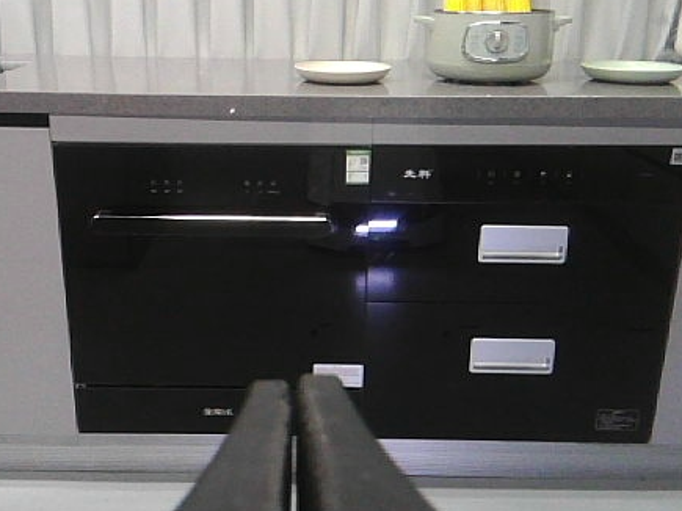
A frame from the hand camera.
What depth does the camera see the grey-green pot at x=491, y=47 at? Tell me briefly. 5.2 feet.
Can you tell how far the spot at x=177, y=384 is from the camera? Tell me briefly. Maybe 5.2 feet.
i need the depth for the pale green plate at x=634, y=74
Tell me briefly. Maybe 4.9 feet.
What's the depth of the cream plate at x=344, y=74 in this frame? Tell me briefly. Roughly 5.1 feet from the viewpoint.
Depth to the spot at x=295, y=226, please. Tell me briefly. Somewhere near 4.8 feet.
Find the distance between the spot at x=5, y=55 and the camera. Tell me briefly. Estimated at 6.2 feet.
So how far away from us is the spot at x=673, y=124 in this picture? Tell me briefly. It's about 4.6 feet away.
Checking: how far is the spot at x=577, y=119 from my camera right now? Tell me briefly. Somewhere near 4.6 feet.
